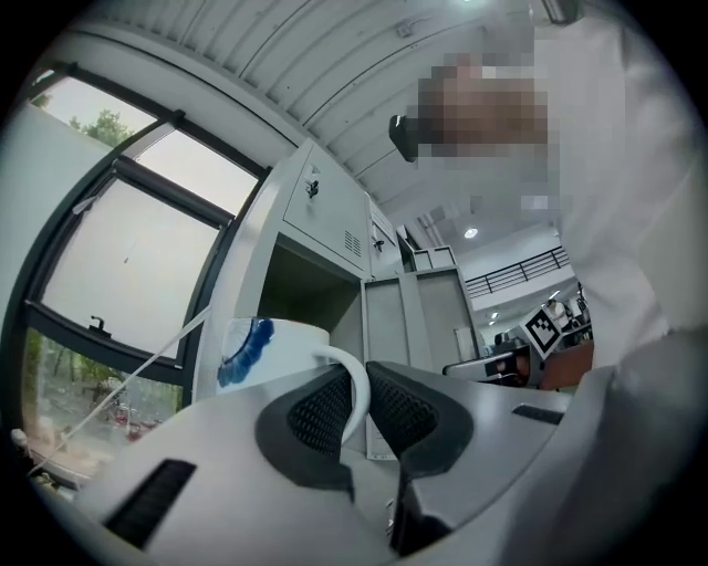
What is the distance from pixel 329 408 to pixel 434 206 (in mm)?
2120

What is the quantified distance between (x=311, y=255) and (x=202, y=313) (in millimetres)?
433

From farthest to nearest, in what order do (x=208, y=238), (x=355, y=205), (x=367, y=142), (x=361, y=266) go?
(x=367, y=142)
(x=208, y=238)
(x=355, y=205)
(x=361, y=266)

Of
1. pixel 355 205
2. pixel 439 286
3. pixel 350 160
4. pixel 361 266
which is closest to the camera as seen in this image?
pixel 439 286

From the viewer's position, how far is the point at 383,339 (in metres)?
0.369

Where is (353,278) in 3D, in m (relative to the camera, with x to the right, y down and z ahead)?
(-0.005, -0.011, 0.428)

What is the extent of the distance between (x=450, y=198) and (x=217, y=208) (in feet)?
6.836

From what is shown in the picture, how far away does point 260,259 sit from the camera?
0.232 metres

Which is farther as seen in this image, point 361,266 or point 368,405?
point 361,266

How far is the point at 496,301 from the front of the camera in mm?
4561

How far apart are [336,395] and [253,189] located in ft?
4.501

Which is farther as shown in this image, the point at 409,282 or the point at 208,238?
the point at 208,238

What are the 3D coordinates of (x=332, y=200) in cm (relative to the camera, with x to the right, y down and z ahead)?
(-6.6, -23.6, 45.1)

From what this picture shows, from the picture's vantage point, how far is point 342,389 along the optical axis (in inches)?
3.51

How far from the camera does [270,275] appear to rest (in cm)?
43.0

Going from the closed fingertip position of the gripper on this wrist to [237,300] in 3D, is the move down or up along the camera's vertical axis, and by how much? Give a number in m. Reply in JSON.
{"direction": "up", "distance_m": 0.030}

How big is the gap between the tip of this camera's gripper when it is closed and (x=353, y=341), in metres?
0.313

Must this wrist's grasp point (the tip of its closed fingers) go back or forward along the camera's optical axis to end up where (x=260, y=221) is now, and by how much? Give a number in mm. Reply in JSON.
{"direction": "forward", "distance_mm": 175}

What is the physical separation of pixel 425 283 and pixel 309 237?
297 mm

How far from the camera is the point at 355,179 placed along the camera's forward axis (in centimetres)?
166.2

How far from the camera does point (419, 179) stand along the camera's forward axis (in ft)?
5.498

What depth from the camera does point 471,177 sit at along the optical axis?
57.51 inches

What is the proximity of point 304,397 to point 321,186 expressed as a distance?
49.4 cm

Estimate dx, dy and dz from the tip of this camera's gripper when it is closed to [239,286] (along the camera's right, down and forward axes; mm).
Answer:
(-166, -47, 91)

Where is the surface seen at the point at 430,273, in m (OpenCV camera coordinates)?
(0.189, -0.022, 0.396)

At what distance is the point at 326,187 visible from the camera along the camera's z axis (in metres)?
0.452
